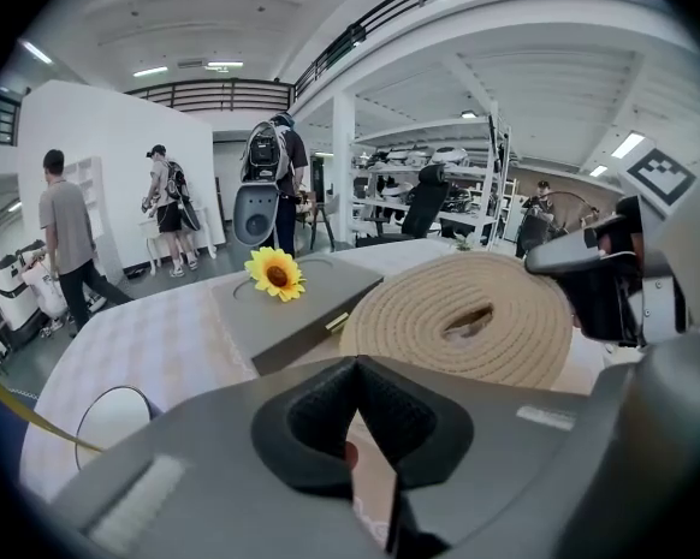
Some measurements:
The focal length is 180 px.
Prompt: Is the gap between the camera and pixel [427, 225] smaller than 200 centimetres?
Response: Yes.

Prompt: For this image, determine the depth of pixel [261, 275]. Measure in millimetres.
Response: 235

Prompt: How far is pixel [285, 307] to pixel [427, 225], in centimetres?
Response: 124.4

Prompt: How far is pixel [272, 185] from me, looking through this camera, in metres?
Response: 1.091

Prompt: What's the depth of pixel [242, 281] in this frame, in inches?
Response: 11.3

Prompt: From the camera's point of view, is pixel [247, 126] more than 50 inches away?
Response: Yes.

